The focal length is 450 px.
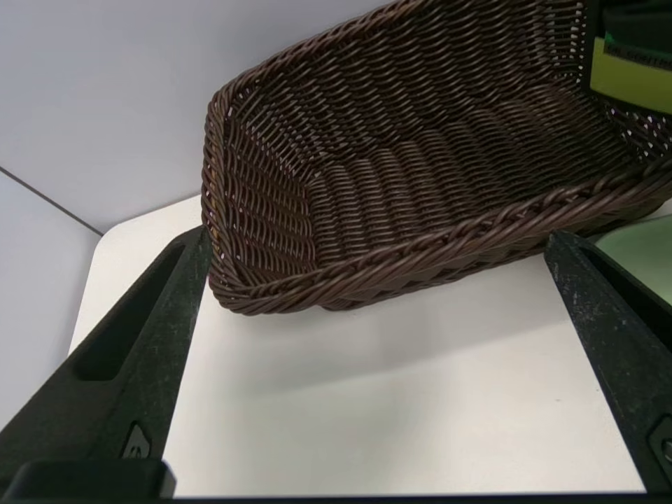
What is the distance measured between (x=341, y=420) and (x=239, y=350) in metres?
0.10

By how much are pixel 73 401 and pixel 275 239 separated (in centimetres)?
24.5

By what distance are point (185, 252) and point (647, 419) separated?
0.333ft

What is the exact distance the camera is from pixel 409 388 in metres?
0.28

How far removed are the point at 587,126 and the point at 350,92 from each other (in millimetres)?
173

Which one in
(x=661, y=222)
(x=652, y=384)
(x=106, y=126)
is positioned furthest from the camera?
(x=106, y=126)

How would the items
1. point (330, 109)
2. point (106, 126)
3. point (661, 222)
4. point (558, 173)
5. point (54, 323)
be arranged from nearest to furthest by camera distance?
point (661, 222) → point (558, 173) → point (330, 109) → point (106, 126) → point (54, 323)

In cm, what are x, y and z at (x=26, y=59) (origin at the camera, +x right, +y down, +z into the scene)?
(-22.3, -13.9, 32.8)

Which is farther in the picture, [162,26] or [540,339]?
[162,26]

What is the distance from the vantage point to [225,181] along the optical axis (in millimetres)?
298

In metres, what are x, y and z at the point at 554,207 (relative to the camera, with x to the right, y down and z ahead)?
(0.098, -0.020, 0.199)

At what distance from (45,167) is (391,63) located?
0.32 meters

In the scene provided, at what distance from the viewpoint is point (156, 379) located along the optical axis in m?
0.09

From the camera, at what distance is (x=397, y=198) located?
342 millimetres

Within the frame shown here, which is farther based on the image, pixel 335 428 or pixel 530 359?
pixel 335 428

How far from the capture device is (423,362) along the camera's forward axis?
287 mm

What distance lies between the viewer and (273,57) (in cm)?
33.1

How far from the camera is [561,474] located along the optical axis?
0.749ft

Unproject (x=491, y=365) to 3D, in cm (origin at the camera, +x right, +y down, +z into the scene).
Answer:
(9.4, 6.8, 27.0)

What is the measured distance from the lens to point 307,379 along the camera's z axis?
31.2 cm

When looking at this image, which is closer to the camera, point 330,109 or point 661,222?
point 661,222

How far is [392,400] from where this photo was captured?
0.28m

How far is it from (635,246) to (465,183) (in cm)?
11.5
